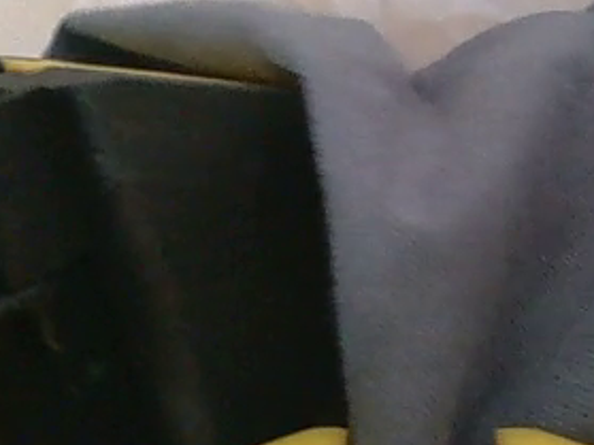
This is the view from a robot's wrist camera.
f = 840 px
**how far away is pixel (565, 141) from the camera in this shot
a. 4.5 inches
b. 2.3 inches**
a

**Pixel (411, 297) is how far from the camera?
a. 2.6 inches
b. 3.6 inches
c. 5.0 inches**
b

**How far away from the viewer does pixel (77, 99) sit?
a. 7.6 inches
b. 3.5 inches
c. 37.0 inches
d. 16.8 inches**
b

**Report the depth value at pixel (492, 52).
a. 18.1 inches
b. 4.9 inches
c. 9.4 inches
d. 2.5 inches**
b

**Next, the distance between pixel (77, 122) and pixel (565, 141).
a. 1.4 inches
b. 2.6 inches
c. 8.2 inches
d. 4.6 inches**
b

**Pixel (77, 122) is how far from the camera?
a. 1.7 inches
b. 7.3 inches
c. 3.5 inches**
c

**Which would the camera see as farther away: pixel (578, 124) or pixel (171, 152)?
a. pixel (578, 124)
b. pixel (171, 152)**
a

**Tell me the distance between pixel (77, 99) and pixel (411, 297).
a. 0.6 inches
b. 0.8 inches
c. 1.1 inches
d. 1.6 inches**
d

